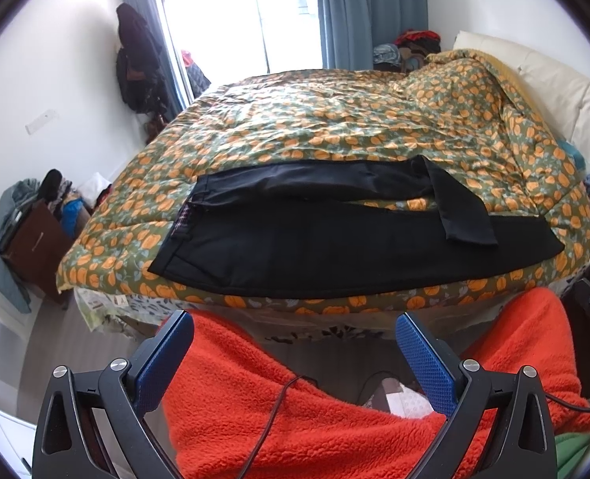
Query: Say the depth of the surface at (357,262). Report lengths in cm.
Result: ~38.2cm.
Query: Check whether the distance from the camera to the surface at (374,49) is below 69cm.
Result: No.
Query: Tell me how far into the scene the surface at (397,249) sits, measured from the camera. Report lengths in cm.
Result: ~38.8cm.
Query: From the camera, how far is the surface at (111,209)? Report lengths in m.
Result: ~0.612m.
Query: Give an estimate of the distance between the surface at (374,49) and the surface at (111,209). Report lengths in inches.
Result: ~96.3in.
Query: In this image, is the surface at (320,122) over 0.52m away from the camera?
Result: Yes.
